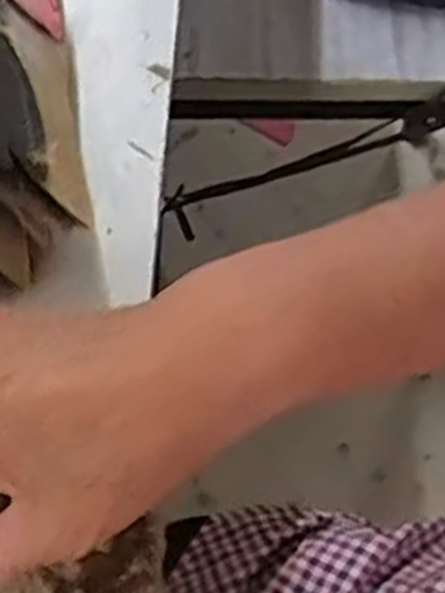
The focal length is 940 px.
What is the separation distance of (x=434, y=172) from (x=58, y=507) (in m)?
1.180

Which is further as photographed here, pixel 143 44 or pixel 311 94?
pixel 311 94

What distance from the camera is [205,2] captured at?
99.7cm

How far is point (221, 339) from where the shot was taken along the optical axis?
296mm

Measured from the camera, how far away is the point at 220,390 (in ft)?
0.969

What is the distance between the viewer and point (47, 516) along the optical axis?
28.6 centimetres

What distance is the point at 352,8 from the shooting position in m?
0.955

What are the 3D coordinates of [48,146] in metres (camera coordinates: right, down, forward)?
(-0.075, -0.065, 0.400)

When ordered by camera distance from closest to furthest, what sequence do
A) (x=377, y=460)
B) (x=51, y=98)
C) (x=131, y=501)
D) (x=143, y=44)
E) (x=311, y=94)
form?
(x=131, y=501) < (x=51, y=98) < (x=143, y=44) < (x=311, y=94) < (x=377, y=460)

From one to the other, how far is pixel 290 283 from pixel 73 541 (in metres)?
0.106

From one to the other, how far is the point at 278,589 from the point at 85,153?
0.265 m

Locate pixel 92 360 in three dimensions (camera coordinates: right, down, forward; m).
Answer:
(-0.041, 0.020, 0.292)

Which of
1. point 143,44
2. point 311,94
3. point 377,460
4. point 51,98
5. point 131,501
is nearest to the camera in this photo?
point 131,501

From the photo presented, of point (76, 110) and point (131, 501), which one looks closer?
point (131, 501)

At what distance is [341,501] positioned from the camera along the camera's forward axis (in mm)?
1150

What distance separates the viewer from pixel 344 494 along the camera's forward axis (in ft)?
3.770

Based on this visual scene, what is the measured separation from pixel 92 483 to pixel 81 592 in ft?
0.195

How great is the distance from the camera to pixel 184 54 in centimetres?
93.9

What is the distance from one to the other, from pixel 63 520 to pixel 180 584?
11.87 inches

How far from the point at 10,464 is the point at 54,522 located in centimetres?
2.3

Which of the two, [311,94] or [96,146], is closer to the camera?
[96,146]

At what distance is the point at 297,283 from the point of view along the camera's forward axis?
0.301m

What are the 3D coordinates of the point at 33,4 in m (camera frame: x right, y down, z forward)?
(-0.092, -0.142, 0.453)
